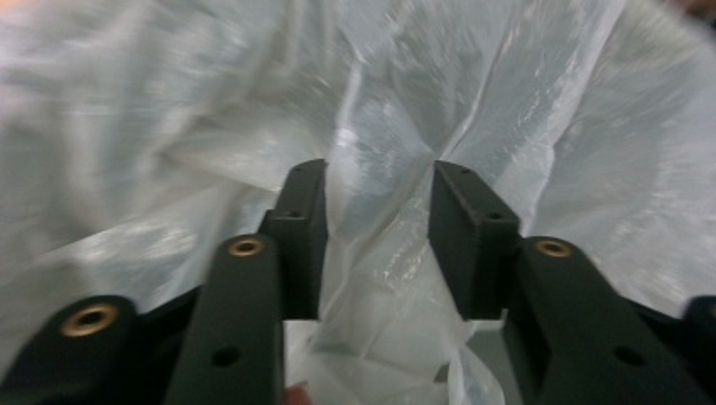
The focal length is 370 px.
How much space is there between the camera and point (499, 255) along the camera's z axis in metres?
0.081

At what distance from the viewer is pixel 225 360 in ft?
0.177

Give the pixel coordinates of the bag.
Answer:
(379, 228)
